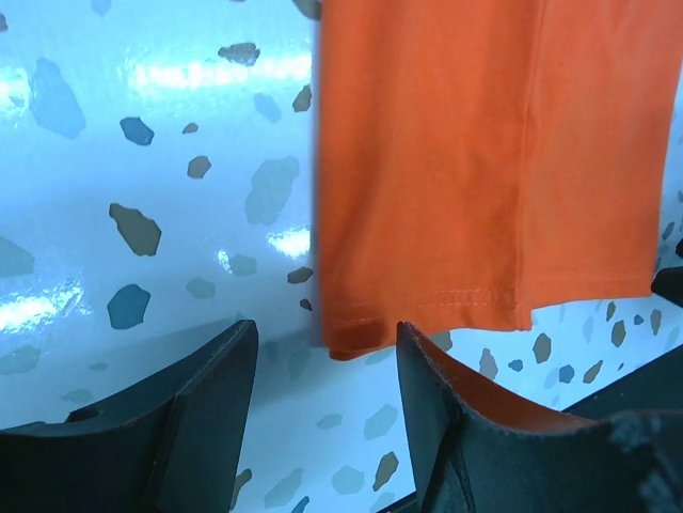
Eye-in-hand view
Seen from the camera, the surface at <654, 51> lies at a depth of 22.1 centimetres.
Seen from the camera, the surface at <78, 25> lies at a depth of 11.6 centimetres.
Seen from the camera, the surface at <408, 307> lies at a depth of 18.1 centimetres.
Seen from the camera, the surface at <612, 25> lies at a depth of 20.7 centimetres.
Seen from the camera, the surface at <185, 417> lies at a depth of 7.9 centimetres.
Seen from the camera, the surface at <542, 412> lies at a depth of 7.3 centimetres.
